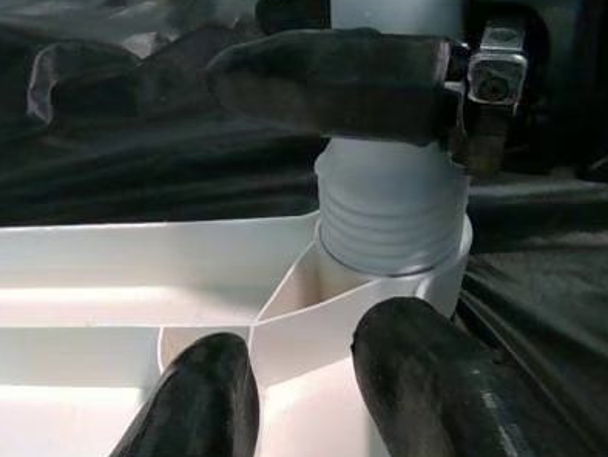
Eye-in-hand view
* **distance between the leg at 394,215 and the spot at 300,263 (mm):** 40
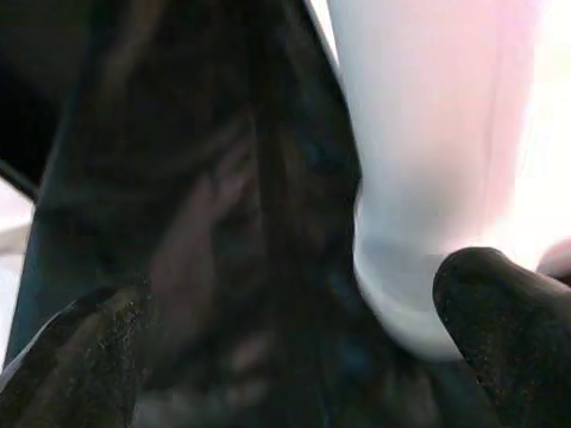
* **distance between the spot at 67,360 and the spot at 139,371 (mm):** 25
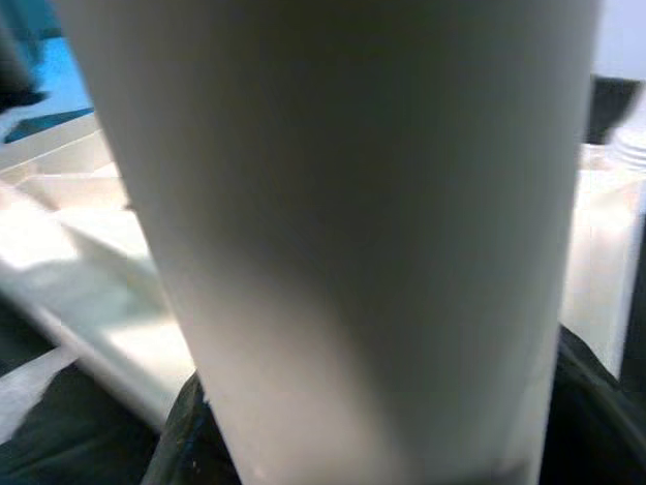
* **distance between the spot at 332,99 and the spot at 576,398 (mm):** 57
